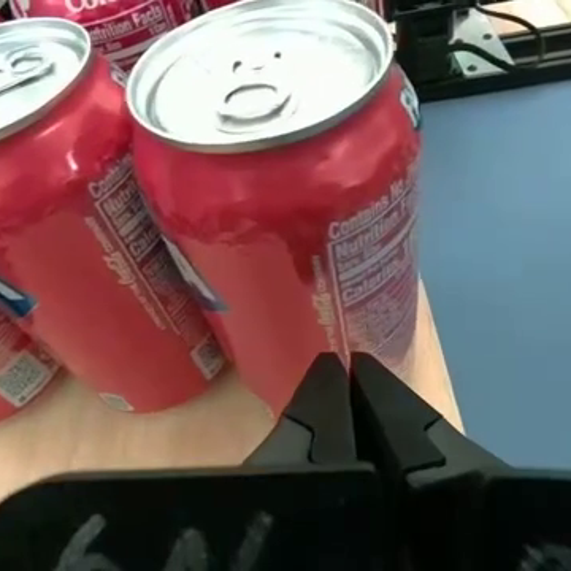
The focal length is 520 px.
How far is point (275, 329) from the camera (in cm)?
12.5
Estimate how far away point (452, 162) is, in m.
0.464
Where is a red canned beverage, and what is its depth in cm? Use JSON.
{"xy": [278, 153], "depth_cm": 9.3}
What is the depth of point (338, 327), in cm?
12.8
